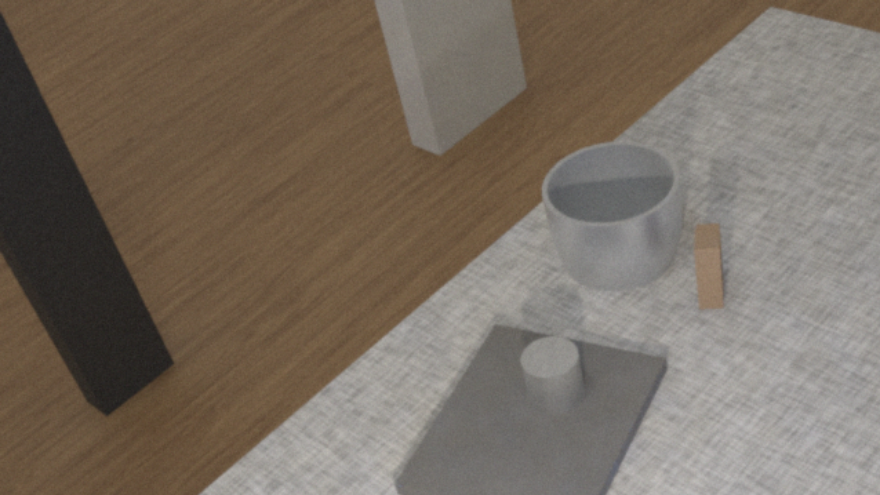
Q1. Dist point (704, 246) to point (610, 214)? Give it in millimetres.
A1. 167 mm

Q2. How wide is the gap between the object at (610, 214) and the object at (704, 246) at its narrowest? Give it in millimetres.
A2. 27 mm

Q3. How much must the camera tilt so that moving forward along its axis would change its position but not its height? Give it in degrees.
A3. 38°

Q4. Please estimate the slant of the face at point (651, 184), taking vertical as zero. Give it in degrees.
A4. 4°

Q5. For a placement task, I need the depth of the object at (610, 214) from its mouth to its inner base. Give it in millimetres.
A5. 79 mm

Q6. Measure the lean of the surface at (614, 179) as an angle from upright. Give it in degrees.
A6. 4°

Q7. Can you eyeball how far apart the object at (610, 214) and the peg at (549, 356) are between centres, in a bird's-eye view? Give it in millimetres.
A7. 194 mm

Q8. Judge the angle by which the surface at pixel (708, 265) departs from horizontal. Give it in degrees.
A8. 90°

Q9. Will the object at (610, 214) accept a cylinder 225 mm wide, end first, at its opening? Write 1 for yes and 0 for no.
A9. 0

